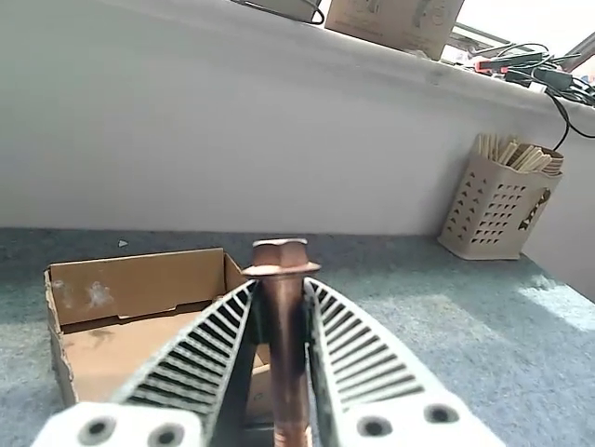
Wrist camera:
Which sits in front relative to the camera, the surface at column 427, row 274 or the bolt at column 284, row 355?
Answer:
the bolt at column 284, row 355
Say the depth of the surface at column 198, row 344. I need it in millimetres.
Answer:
about 99 mm
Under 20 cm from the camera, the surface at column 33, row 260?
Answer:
no
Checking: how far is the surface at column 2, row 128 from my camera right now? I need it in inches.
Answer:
about 16.0 in
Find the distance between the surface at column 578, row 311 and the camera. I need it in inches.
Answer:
about 23.7 in
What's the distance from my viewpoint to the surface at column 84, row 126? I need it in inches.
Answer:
about 17.0 in
